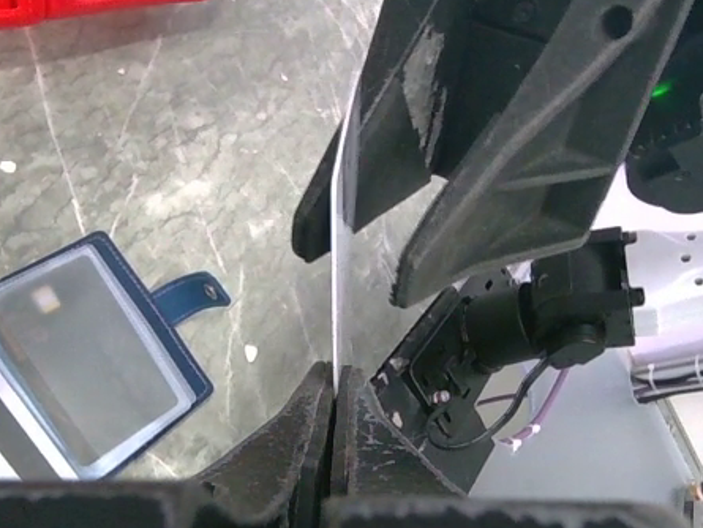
Query: Compare the surface at x=54, y=399 with the surface at x=330, y=346: which one is closer to the camera?
Result: the surface at x=54, y=399
Query: At what distance from the camera does the surface at x=403, y=52 appear? (in cm)
Result: about 15.7 centimeters
Query: please estimate depth for the surface at x=274, y=100
(in cm)
Result: about 45.7 centimeters
Query: What distance separates the surface at x=218, y=228 from the camera? (in cm)
Result: about 38.4 centimeters
Query: Distance of the surface at x=479, y=35 from the lens? (in cm)
Result: about 17.1 centimeters
